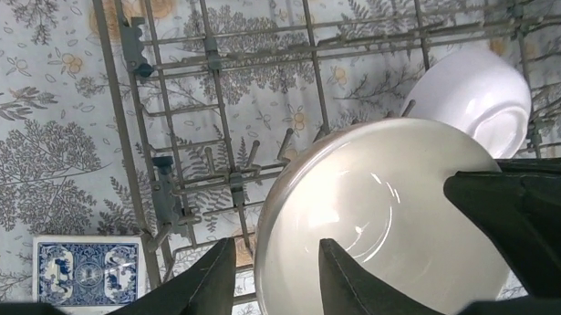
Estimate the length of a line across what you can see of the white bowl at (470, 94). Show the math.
True size ≈ 8.5 cm
Edge pixels: (426, 72), (527, 121)
Apparent size = sqrt((527 - 426)^2 + (121 - 72)^2) = 112 px
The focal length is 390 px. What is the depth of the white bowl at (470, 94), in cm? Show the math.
Depth = focal length * true size / apparent size = 390 * 8.5 / 112 = 29.6 cm
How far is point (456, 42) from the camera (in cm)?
41.3
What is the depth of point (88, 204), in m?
0.35
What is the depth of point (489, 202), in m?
0.16
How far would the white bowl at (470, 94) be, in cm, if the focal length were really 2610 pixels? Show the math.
Depth = focal length * true size / apparent size = 2610 * 8.5 / 112 = 198.1 cm
